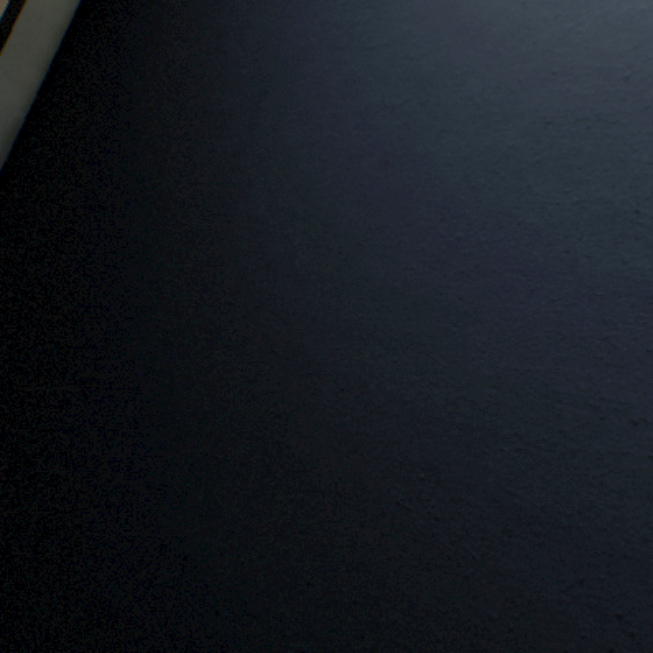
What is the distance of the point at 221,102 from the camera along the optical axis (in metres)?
1.04

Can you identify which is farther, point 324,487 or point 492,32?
point 492,32

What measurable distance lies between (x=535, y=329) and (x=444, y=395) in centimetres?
12

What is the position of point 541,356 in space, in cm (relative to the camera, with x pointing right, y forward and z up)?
(23, 53, -3)

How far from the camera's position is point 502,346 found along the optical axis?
56 cm

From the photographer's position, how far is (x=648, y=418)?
0.45m

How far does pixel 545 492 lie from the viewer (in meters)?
0.49

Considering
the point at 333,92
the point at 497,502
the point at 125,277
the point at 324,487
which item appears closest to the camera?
the point at 497,502

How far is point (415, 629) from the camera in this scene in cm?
52

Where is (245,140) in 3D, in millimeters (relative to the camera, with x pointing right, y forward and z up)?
(-132, 960, 319)

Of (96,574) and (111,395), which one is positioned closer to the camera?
(96,574)

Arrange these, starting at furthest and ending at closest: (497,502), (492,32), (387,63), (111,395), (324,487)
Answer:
(111,395), (387,63), (492,32), (324,487), (497,502)

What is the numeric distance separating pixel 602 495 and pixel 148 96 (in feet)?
3.86

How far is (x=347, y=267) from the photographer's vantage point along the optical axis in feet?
2.40

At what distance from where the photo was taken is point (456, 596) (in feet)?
1.66

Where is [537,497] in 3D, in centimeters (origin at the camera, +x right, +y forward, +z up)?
(21, 49, -17)

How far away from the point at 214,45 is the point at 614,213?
0.90 m

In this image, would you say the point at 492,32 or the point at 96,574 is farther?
the point at 96,574

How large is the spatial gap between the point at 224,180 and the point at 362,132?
0.93 feet

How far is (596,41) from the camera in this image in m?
0.61

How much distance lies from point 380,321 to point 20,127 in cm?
136

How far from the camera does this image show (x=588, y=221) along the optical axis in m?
0.54

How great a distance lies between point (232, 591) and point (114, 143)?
0.98m
